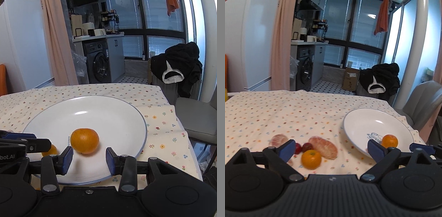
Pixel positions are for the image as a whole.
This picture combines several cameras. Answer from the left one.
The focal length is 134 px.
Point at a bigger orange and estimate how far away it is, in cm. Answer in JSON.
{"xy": [85, 141], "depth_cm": 16.3}
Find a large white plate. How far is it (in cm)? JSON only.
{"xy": [117, 114], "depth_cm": 24.5}
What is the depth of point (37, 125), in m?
0.24
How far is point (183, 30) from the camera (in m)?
1.50
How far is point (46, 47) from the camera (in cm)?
103.5
